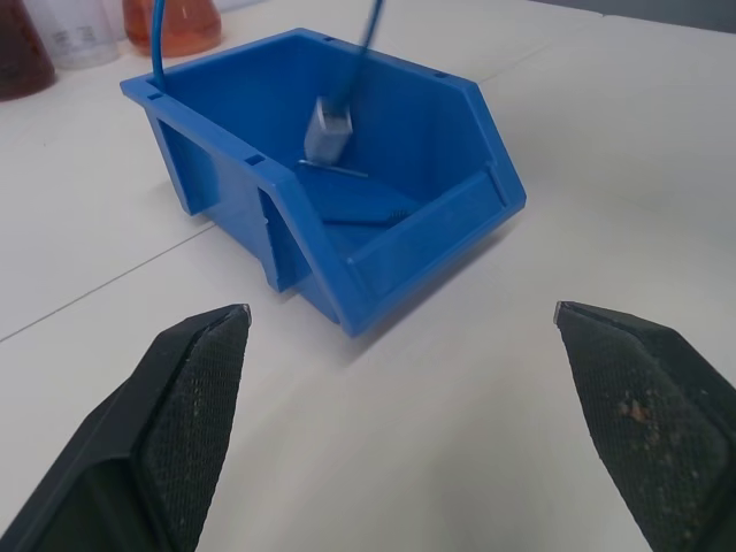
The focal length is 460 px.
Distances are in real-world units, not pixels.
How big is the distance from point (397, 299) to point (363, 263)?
0.021 meters

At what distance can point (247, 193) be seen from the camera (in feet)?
0.655

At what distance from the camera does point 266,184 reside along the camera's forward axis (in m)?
0.168

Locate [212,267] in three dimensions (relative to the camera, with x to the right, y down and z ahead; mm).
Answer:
(-87, -6, 254)

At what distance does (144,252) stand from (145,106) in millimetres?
85

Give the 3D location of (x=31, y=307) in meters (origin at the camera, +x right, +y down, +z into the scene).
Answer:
(-0.180, 0.016, 0.240)

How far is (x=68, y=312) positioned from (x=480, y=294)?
8.42 inches

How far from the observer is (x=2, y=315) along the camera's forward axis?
24.3cm

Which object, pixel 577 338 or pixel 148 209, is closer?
pixel 577 338

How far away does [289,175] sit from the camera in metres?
0.169

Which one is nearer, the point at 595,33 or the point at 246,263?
the point at 246,263

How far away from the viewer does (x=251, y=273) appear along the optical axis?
0.248 m

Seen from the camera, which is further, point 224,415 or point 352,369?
point 352,369

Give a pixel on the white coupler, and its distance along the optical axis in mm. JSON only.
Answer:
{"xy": [327, 127], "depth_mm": 272}

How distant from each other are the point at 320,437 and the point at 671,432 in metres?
0.136

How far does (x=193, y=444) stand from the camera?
71 mm

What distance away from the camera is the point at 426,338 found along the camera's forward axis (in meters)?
0.212

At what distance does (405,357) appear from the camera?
0.675 feet
